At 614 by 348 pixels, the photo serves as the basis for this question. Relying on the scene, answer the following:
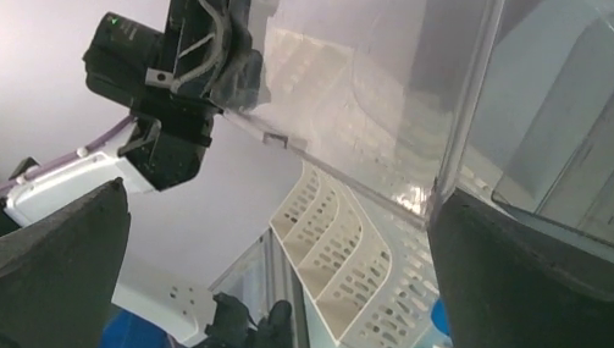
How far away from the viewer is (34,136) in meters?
0.881

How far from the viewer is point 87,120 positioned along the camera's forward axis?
0.875m

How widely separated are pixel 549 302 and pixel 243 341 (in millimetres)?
703

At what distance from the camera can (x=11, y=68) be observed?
0.806 metres

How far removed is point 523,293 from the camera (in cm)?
9.2

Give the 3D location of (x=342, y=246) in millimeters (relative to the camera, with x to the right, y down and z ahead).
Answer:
(46, 94, 712)

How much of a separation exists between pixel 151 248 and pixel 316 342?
457mm

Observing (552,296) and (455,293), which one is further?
(455,293)

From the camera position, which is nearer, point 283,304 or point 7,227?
point 7,227

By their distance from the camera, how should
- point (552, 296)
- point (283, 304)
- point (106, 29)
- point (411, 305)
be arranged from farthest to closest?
point (283, 304), point (411, 305), point (106, 29), point (552, 296)

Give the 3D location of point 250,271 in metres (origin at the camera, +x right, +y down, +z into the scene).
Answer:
(-0.109, 0.185, 1.024)

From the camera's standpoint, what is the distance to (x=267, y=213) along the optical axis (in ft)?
3.432

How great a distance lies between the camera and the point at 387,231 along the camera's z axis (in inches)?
22.03

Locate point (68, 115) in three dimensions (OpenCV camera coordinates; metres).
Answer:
(-0.403, -0.099, 0.866)

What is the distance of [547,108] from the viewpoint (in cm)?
42.8

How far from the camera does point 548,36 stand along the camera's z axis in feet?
2.331

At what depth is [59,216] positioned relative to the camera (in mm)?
109

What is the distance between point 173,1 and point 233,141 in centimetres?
58.3

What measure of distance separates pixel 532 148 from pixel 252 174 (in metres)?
0.624

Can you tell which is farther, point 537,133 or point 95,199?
point 537,133

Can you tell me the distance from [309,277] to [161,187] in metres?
0.278

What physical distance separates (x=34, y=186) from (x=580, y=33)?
529 millimetres

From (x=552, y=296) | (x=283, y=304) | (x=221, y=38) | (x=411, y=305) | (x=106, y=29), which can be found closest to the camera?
(x=552, y=296)
